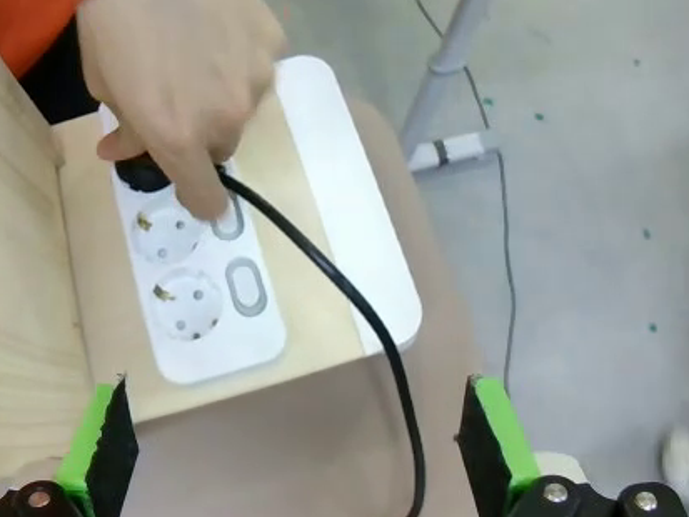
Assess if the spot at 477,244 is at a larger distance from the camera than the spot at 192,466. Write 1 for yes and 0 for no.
1
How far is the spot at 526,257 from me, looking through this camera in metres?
approximately 1.39 m
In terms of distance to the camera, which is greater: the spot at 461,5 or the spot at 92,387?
the spot at 461,5
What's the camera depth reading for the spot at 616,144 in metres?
approximately 1.51 m
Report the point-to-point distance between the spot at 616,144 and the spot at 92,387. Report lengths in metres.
approximately 1.52 m
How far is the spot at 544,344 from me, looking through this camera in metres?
approximately 1.34 m
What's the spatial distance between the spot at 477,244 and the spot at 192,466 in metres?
approximately 1.12 m
